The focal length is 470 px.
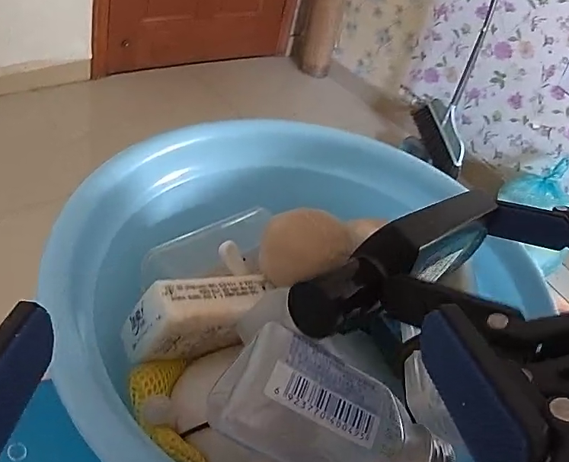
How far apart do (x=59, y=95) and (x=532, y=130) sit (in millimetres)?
1541

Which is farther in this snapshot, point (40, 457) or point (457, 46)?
point (457, 46)

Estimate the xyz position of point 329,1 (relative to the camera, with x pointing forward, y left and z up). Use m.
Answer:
(1.696, -0.196, 0.904)

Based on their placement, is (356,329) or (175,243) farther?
(175,243)

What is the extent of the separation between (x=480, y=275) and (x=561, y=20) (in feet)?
4.211

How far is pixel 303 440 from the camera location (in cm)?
12.0

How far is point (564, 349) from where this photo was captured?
0.379 ft

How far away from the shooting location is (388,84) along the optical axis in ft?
5.632

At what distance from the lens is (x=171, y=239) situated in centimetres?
25.7

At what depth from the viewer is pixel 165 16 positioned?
1.502 m

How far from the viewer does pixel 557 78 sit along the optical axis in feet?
3.910

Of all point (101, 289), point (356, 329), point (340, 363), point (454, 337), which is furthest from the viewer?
point (101, 289)

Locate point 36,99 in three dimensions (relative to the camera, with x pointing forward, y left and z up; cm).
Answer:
(131.0, 79.4, 41.2)

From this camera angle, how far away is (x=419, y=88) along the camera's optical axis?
161.2cm

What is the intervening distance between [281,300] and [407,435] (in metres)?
0.078

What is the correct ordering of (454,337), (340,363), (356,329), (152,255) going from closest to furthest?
(454,337) → (340,363) → (356,329) → (152,255)

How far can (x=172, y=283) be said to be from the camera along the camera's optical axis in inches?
7.39

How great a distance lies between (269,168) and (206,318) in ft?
0.425

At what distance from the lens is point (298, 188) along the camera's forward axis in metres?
0.300

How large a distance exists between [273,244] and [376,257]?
5.8 cm

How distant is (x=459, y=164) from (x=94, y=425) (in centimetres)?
136.2

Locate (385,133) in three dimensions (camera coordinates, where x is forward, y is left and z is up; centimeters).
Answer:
(166.2, -37.2, 34.9)

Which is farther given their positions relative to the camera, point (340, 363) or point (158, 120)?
point (158, 120)
